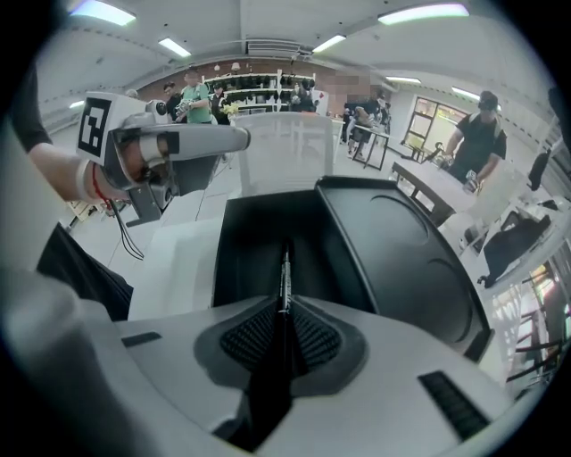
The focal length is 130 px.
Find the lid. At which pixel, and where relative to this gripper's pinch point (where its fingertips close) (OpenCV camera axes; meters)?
(402, 260), offset (0.110, -0.024, -0.009)

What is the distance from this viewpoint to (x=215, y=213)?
1363 mm

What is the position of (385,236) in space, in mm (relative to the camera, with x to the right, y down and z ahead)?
(97, 8, 115)

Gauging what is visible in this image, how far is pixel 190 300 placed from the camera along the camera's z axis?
0.130 m

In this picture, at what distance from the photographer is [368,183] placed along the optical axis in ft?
0.547

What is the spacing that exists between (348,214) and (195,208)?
1746 millimetres

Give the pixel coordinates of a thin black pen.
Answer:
[286,267]

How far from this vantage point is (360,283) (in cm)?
9.1

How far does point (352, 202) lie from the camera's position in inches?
5.77

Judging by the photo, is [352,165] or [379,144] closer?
[352,165]

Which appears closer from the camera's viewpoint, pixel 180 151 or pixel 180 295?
pixel 180 151

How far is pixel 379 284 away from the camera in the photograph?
0.278 ft

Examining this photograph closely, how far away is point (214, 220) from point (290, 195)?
5.71 inches

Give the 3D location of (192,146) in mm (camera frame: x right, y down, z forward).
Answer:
(-88, -76, 97)

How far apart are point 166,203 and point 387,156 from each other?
5061 millimetres

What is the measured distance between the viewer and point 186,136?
0.090 meters

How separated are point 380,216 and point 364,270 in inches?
3.01

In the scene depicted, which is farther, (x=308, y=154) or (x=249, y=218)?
(x=308, y=154)

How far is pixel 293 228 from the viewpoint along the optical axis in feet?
0.665
